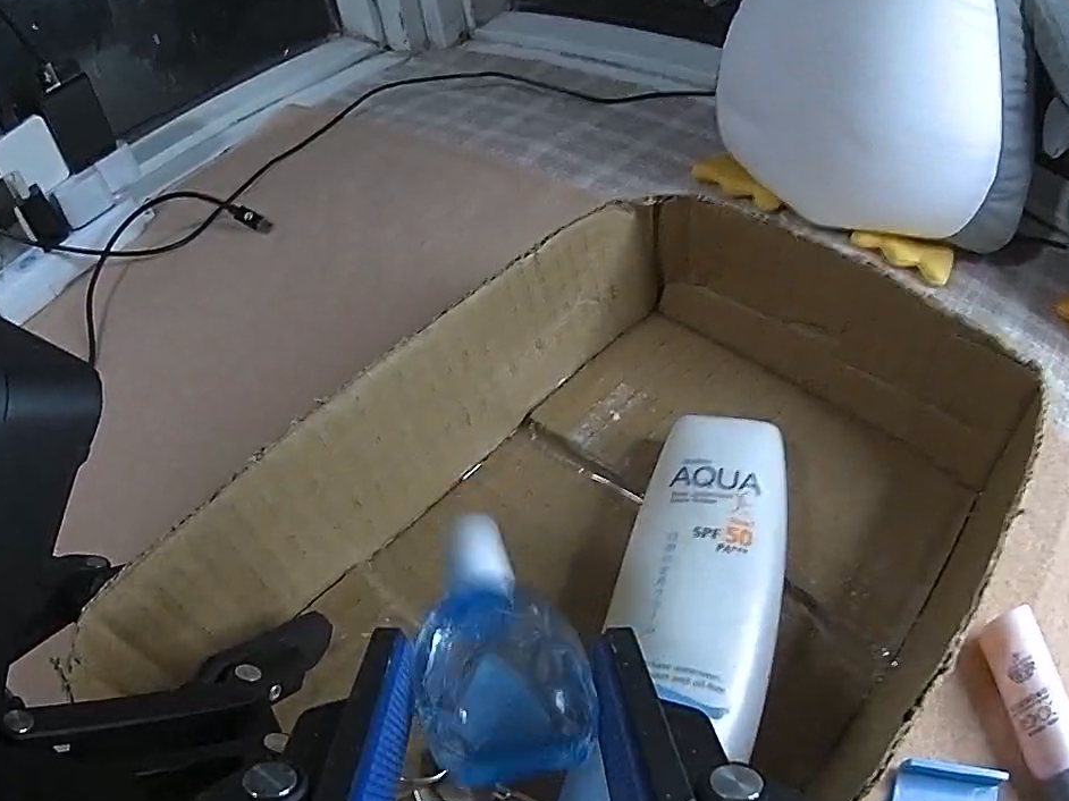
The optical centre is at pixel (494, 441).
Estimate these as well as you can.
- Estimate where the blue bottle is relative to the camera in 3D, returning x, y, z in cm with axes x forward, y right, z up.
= (11.0, 0.1, -3.8)
